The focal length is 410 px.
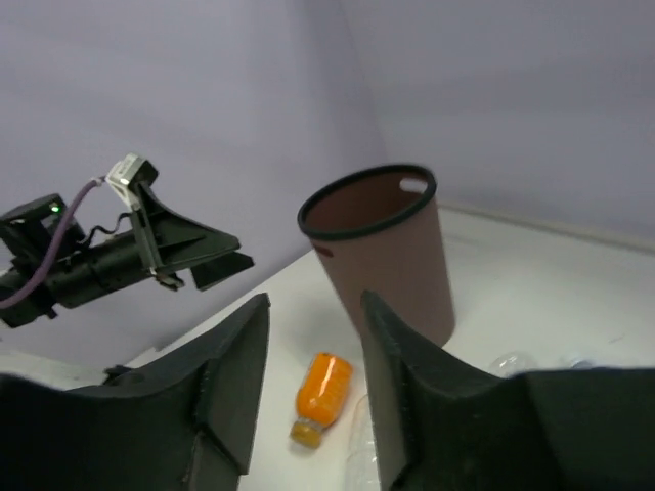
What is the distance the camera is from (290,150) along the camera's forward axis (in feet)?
3.078

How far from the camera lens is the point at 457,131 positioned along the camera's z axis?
0.842 m

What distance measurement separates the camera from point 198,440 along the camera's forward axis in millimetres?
67

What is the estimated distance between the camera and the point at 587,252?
26.22 inches

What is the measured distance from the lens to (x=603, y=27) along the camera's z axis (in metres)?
0.547

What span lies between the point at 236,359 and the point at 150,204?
14.44 inches

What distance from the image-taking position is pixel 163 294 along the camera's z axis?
2.844 feet

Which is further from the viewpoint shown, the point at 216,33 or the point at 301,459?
the point at 216,33

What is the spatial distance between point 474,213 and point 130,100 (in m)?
0.735

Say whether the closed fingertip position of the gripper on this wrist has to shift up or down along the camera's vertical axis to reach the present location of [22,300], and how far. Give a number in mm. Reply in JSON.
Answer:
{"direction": "down", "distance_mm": 35}

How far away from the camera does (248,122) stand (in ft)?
2.853

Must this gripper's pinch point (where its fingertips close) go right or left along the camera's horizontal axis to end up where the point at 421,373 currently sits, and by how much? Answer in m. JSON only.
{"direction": "right", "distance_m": 0.022}

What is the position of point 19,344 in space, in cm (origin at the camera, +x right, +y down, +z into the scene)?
(-57.9, 17.9, 74.8)

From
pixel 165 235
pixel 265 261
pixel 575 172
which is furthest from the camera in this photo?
pixel 265 261

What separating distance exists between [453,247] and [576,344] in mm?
318

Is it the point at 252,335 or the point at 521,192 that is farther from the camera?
the point at 521,192

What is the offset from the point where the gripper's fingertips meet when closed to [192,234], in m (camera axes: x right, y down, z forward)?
(-0.131, -0.033, 0.254)

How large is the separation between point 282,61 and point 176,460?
929 millimetres

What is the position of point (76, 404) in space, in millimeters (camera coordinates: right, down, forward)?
(-26, 16, 41)

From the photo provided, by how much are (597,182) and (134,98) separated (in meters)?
0.825

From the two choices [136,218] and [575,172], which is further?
[575,172]

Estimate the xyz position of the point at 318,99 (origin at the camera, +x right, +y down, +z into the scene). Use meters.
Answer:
(-0.025, -0.348, 0.945)

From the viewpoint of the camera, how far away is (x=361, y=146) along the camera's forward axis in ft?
3.422

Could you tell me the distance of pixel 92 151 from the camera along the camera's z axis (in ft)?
2.390

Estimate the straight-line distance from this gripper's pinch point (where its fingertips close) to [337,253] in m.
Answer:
0.350

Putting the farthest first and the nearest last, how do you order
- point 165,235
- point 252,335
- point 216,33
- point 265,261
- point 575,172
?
1. point 265,261
2. point 216,33
3. point 575,172
4. point 165,235
5. point 252,335

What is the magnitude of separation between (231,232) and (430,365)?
86.8 centimetres
